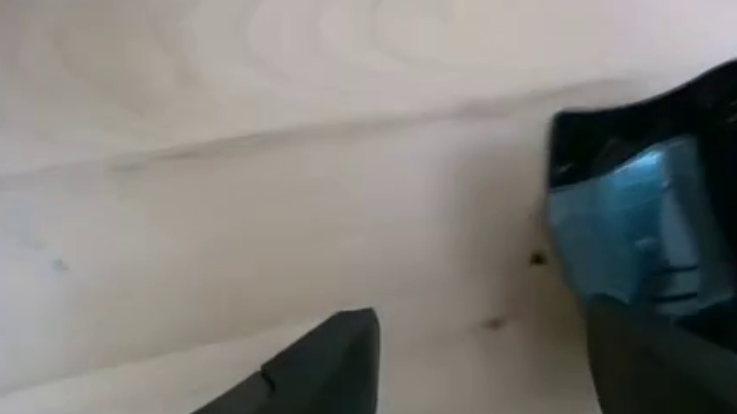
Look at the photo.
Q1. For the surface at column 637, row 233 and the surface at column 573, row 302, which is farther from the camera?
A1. The surface at column 573, row 302

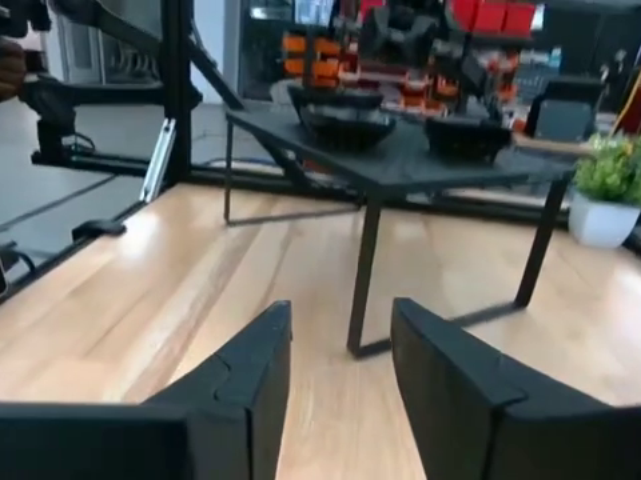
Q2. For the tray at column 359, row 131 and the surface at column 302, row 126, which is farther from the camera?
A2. The surface at column 302, row 126

